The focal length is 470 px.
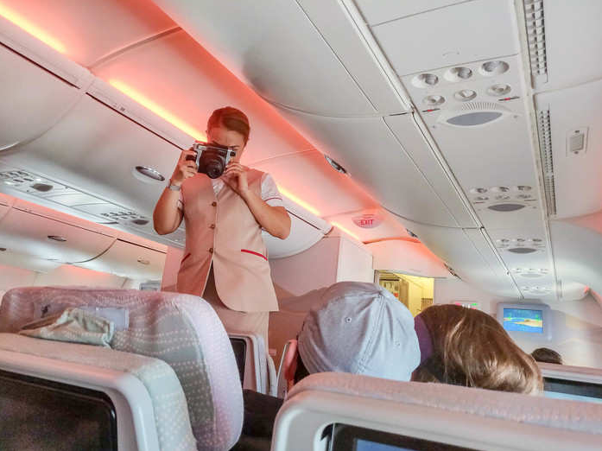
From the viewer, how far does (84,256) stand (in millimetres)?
6823

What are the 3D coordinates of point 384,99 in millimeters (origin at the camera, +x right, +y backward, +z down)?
(443, -2496, -665)

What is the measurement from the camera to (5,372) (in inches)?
36.0

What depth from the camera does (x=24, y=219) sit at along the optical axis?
545cm

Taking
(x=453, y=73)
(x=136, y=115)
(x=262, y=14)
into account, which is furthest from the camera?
(x=136, y=115)

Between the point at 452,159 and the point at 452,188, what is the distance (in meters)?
0.61

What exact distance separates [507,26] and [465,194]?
7.48ft

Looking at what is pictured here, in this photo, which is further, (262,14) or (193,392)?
(262,14)

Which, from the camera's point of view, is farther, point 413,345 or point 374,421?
point 413,345

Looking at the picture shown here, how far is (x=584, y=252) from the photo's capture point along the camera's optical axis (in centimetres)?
517

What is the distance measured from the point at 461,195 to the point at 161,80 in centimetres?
256

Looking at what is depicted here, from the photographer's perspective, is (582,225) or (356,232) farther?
(356,232)

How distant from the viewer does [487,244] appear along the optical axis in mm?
5478

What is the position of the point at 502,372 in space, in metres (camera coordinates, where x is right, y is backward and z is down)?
(0.47, -1.09, 0.34)

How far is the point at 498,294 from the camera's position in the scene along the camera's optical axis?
9.11 m

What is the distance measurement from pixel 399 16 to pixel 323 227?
450cm

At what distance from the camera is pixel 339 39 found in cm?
198

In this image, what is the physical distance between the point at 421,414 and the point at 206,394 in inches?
17.4

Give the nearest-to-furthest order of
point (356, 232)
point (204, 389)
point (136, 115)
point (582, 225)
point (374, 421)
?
point (374, 421), point (204, 389), point (136, 115), point (582, 225), point (356, 232)

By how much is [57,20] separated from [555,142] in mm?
3064

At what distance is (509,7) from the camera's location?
5.61 feet

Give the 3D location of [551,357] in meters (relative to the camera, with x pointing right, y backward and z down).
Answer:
(2.21, -4.16, 1.16)

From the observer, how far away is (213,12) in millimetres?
1926
